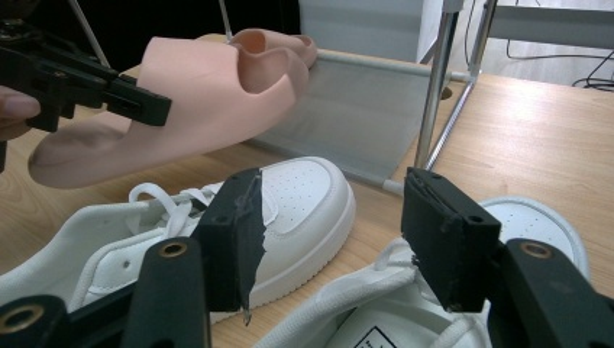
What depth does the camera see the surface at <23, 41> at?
20.8cm
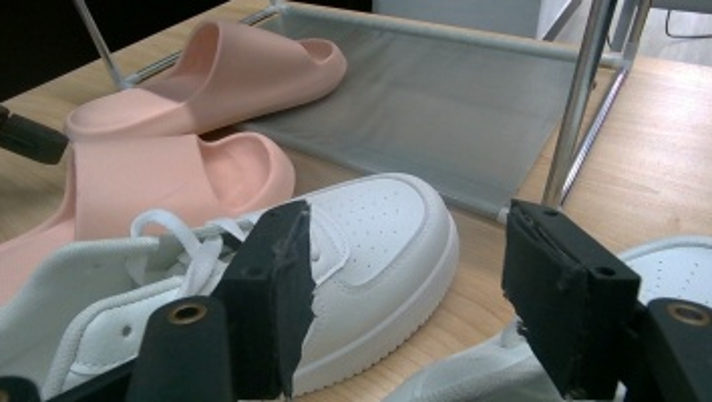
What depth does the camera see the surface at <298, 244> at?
8.7cm
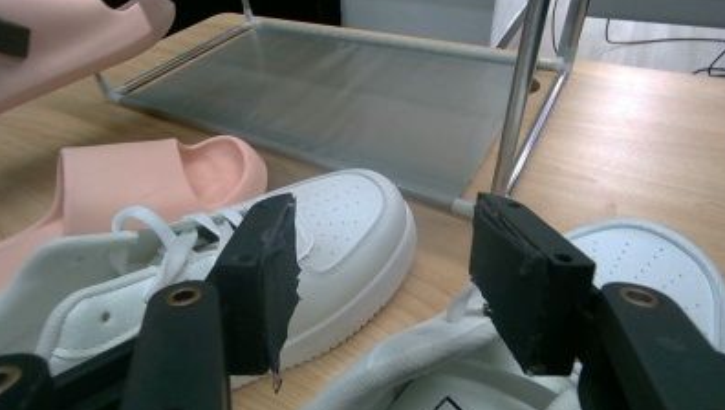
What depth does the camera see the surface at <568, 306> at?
7.2cm
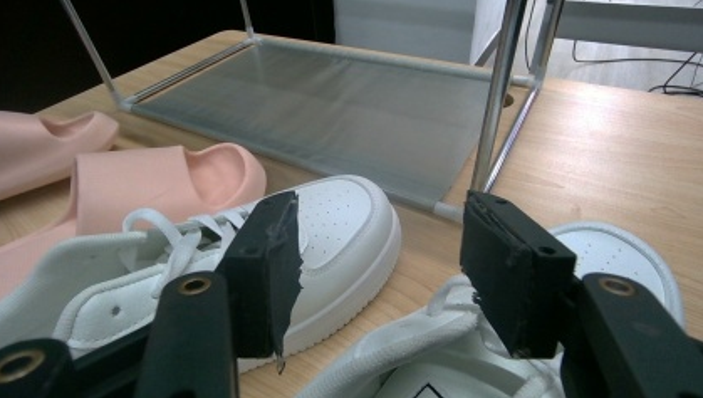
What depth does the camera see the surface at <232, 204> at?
28.0cm
